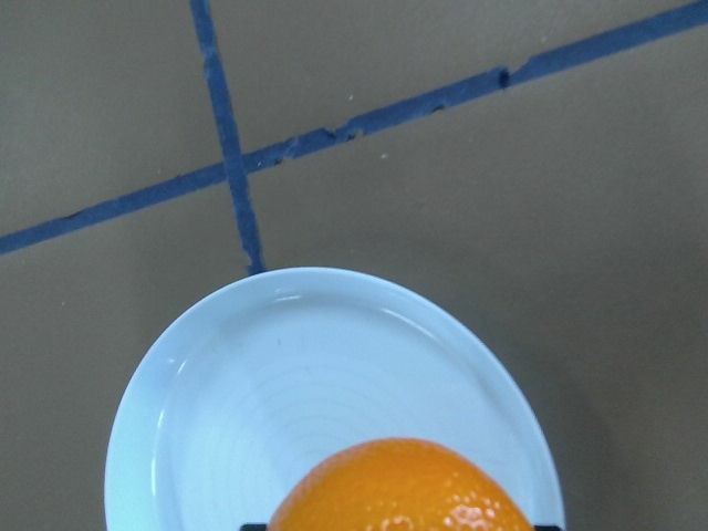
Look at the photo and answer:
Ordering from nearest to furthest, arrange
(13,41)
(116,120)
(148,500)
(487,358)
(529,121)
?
(487,358), (529,121), (148,500), (116,120), (13,41)

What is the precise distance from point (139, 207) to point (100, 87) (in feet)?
0.23

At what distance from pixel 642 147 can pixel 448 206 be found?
77 millimetres

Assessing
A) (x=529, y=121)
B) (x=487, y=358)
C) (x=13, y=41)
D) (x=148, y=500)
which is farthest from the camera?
(x=13, y=41)

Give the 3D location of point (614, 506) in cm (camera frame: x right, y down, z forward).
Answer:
(9.6, 8.9, 18.8)

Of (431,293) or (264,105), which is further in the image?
(264,105)

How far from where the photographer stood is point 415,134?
0.727ft

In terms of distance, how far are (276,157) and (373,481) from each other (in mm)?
153

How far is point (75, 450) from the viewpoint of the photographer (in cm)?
25.7

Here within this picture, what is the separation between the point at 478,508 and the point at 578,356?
86 millimetres

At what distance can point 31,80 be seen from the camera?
284mm

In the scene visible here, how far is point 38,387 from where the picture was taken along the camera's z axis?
0.875 ft

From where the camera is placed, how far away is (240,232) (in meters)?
0.24

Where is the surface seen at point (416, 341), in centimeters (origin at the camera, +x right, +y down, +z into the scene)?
(2.5, 3.2, 20.9)

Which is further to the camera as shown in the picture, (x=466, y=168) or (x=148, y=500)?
(x=148, y=500)

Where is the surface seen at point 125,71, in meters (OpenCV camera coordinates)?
(-0.120, -0.100, 0.266)

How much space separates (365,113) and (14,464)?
255 millimetres

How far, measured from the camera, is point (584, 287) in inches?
7.82

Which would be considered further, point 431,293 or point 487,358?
point 431,293

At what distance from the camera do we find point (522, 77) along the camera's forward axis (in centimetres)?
21.1

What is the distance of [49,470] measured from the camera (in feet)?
0.85

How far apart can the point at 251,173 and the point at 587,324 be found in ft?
0.53

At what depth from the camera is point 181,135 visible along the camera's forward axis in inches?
9.99
